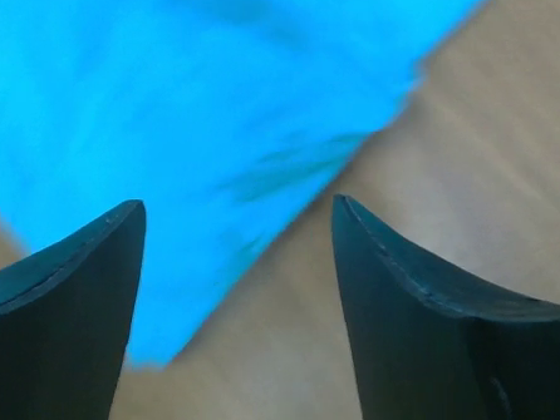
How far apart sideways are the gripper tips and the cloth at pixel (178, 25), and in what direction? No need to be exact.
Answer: Left: 32 millimeters.
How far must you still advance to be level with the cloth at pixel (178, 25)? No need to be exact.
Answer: 123 millimeters.
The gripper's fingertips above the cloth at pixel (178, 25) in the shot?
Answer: No.
